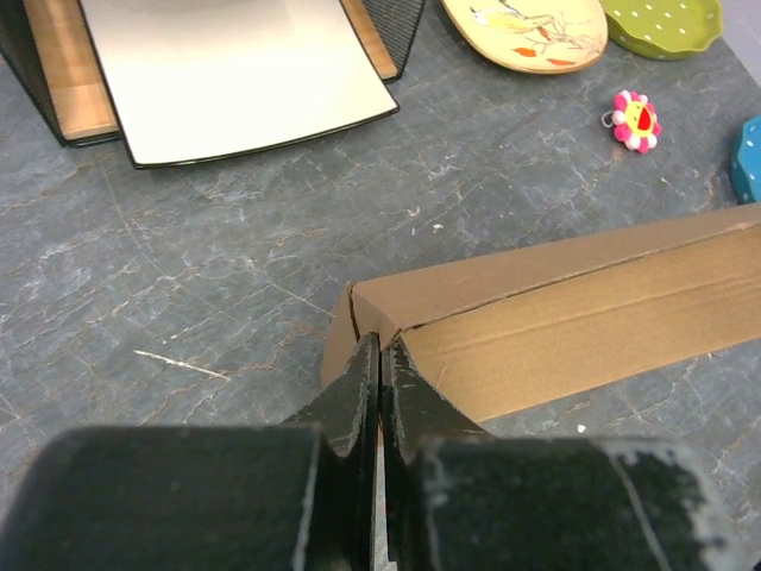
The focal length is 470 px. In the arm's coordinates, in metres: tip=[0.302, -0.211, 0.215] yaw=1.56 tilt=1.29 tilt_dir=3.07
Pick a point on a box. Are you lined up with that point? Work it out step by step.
Box: at (45, 46)
Going straight down, the gripper lands at: (328, 421)
Offset right in the image: about -0.241 m
Offset up in the image: about 0.278 m
Image right, in the arm's axes = (cos(yaw), sin(yaw)) = (cos(1.56), sin(1.56)) = (0.011, 1.000)
Image up, in the arm's axes = (-sin(yaw), cos(yaw)) = (-1.000, 0.011)
Move = offset right * image right + offset up * image up = -0.241 * (0.011, 1.000) + 0.278 * (-1.000, 0.011) = (-0.281, -0.238) m
Goal = tip + move = (0.302, -0.211) + (-0.281, -0.238) = (0.021, -0.449) m
Length of the move = sqrt((-0.281)^2 + (-0.238)^2) = 0.368 m
Lined up (within 0.02 m)? 0.368 >= 0.02, so no
